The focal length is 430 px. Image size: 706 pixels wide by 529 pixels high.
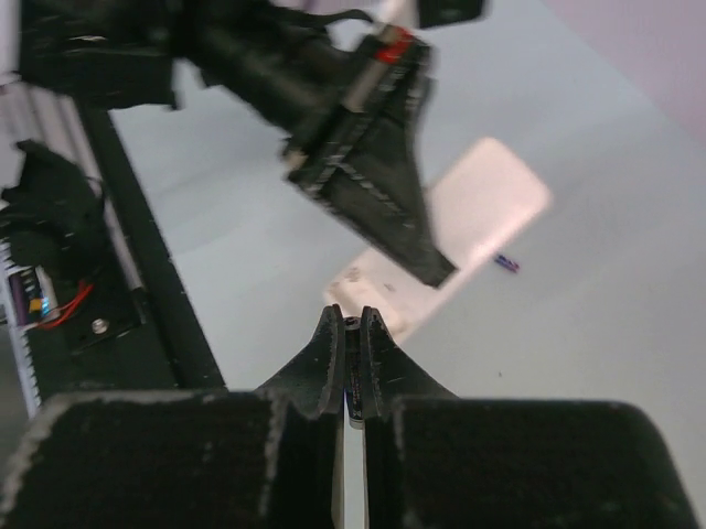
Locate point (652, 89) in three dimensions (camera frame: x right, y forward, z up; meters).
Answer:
(0.421, 0.610, 0.254)

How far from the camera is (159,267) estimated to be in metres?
0.481

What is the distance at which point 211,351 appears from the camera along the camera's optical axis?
44.2 centimetres

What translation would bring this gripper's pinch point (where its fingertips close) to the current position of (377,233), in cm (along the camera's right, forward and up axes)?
(1.2, 8.2, 3.5)

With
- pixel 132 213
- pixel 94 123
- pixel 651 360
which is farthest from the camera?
pixel 94 123

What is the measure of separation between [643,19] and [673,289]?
0.373 meters

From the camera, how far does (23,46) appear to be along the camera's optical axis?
0.209m

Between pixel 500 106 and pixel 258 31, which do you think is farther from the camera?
pixel 500 106

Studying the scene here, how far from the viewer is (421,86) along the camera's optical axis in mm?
223

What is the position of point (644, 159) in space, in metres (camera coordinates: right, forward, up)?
(0.387, 0.576, 0.146)

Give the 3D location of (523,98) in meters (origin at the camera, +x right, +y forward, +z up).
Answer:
(0.238, 0.617, 0.243)

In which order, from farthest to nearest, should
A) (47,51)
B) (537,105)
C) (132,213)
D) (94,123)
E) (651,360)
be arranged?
(537,105)
(94,123)
(132,213)
(651,360)
(47,51)

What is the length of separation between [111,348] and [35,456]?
462 millimetres

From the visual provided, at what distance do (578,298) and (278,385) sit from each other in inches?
19.02

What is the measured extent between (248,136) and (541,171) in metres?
0.386

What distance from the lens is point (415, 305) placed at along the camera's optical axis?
0.802ft

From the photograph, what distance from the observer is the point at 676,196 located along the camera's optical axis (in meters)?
0.551

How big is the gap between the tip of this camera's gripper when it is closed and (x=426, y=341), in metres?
0.322

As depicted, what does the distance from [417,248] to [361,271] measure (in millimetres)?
37

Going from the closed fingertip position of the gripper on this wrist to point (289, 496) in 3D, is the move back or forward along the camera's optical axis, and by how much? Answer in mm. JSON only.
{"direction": "back", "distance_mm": 110}

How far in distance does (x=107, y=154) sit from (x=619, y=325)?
0.649 meters

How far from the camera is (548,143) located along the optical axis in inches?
22.92

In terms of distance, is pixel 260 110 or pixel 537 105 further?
pixel 537 105

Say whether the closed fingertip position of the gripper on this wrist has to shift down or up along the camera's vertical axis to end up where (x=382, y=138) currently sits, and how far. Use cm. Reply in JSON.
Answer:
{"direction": "up", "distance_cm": 8.5}

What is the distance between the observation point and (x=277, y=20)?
237mm

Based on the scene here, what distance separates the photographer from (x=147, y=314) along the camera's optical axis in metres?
0.447
